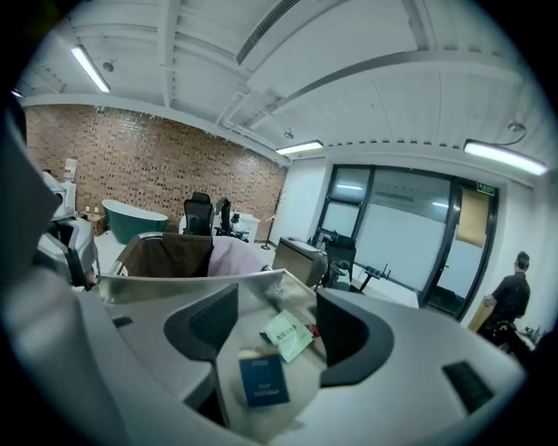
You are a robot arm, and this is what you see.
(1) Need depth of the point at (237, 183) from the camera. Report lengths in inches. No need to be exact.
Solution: 129 in, roughly.
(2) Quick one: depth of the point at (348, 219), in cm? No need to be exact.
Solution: Estimated at 267 cm.
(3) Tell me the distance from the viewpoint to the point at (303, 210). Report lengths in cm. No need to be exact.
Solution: 325 cm from the camera.
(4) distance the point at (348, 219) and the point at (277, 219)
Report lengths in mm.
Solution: 2011 mm or so.
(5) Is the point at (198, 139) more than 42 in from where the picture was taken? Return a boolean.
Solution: true
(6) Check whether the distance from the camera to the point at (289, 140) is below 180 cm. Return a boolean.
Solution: false
